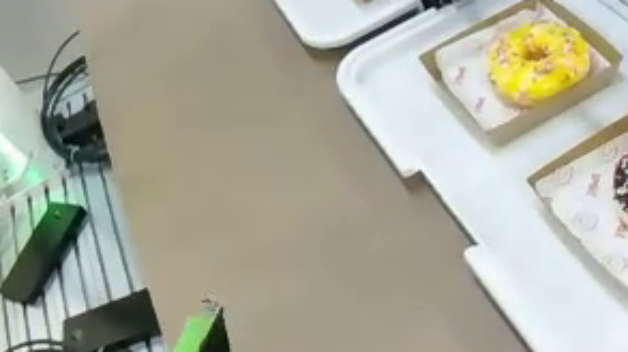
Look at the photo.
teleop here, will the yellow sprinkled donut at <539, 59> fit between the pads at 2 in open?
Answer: No
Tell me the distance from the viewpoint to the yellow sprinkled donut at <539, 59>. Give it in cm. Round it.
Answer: 71 cm
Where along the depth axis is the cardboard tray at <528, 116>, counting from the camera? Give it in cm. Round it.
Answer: 66 cm
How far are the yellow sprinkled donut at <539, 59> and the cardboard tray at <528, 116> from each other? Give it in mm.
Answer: 73 mm
